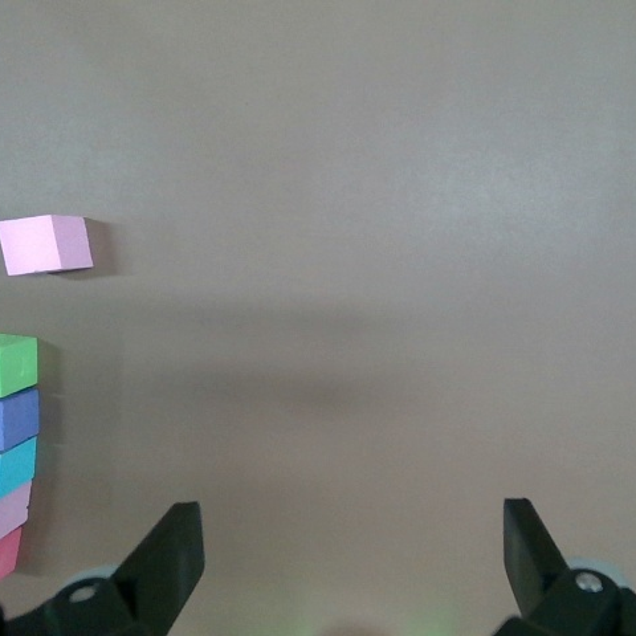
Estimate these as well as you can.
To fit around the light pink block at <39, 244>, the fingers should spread 58 millimeters.
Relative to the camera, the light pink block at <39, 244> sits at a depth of 553 millimeters.
